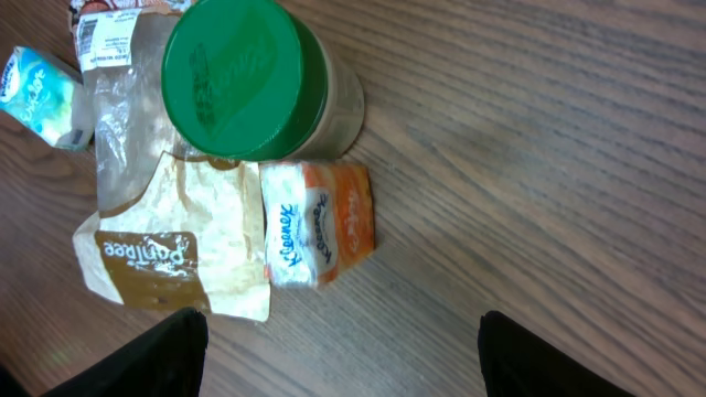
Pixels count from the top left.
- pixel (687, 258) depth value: 0.17 metres
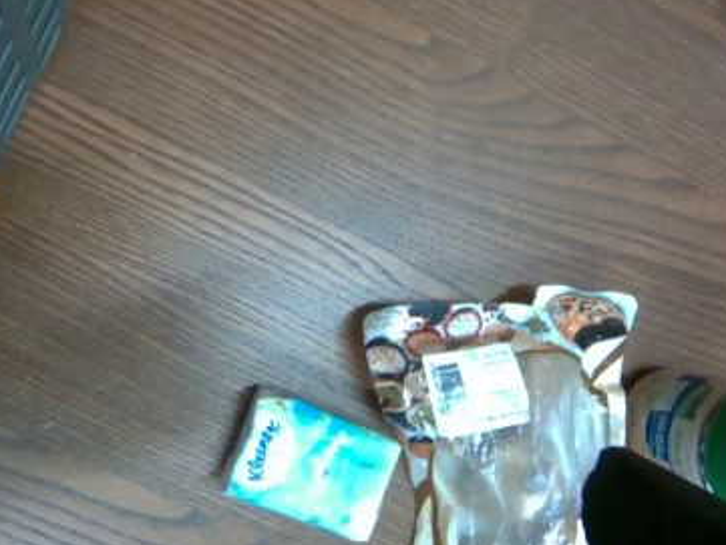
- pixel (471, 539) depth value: 0.34 metres
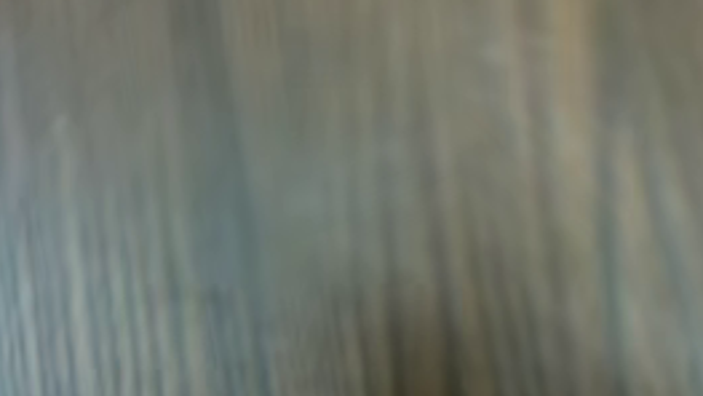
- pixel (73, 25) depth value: 0.17 metres
